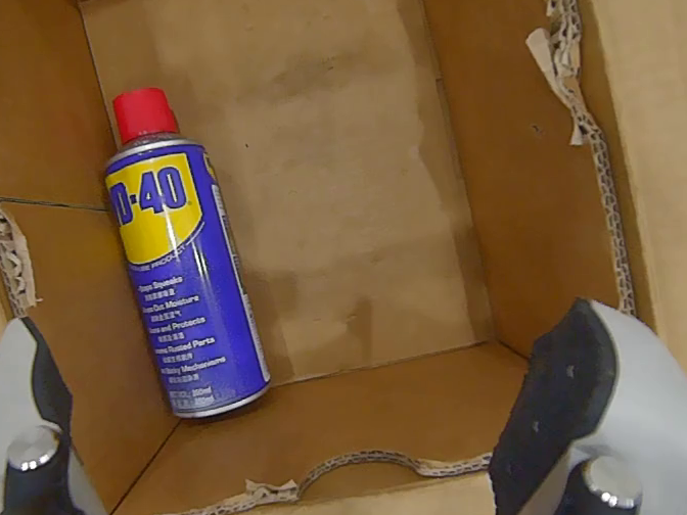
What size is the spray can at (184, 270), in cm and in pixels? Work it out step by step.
True size ≈ 19.3 cm
Edges: (135, 90), (224, 414)
Size in pixels = √((224 - 135)² + (414 - 90)²) = 336 px
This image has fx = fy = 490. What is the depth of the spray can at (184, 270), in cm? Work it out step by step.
Distance = focal length × true size / size in pixels = 490 × 19.3 / 336 = 28.1 cm
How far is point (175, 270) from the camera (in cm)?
27.3
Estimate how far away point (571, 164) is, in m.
0.18
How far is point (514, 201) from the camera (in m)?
0.25
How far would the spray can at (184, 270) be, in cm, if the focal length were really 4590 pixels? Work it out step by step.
Distance = focal length × true size / size in pixels = 4590 × 19.3 / 336 = 263.7 cm
